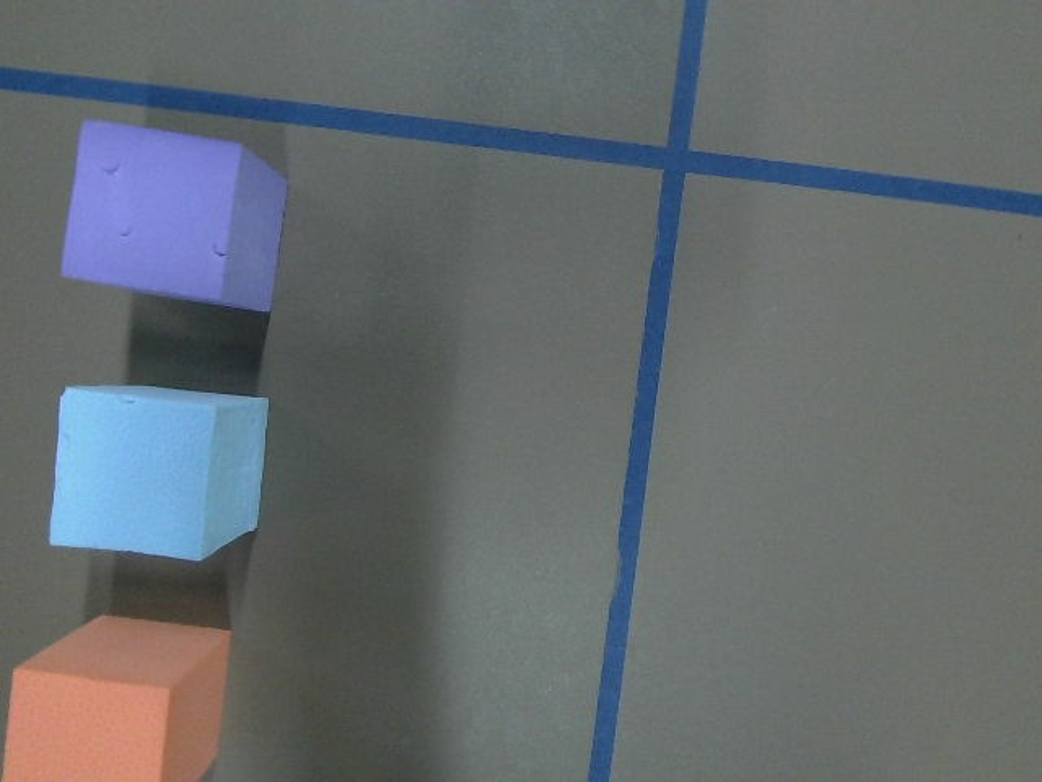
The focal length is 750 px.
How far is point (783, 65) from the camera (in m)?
0.34
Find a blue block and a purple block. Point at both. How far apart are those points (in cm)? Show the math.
Blue block: pixel (160, 465), depth: about 27.8 cm
Purple block: pixel (175, 212), depth: about 28.1 cm
Difference across the image: about 9.4 cm
Depth difference = 28.1 - 27.8 = 0.3 cm
Distance = sqrt(difference across the image^2 + depth difference^2) = sqrt(9.4^2 + 0.3^2) = 9.4 cm
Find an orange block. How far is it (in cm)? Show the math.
Location: (121, 701)
Opposite edges: (12, 694), (220, 715)
Apparent size = sqrt((220 - 12)^2 + (715 - 694)^2) = 209 px
Real size: about 8.4 cm
Depth = focal length * real size / apparent size = 750 * 8.4 / 209 = 30.1 cm
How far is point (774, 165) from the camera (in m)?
0.35
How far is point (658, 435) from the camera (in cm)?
35.0
